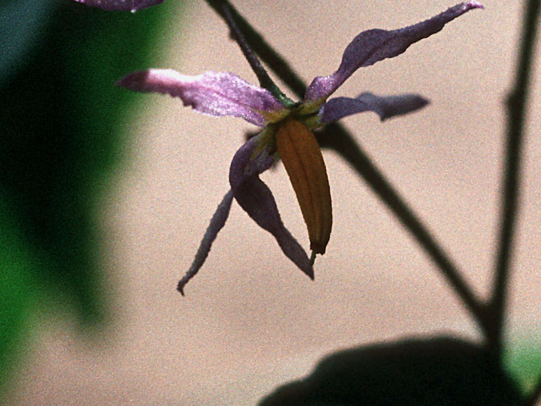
wondering how long the purple flower @ <290, 132> is 25 millimetres
For this image, determine the depth of the thin green stem @ <300, 86>. 138 millimetres
Estimate the distance from the camera to the purple flower @ <290, 132>. 134 millimetres
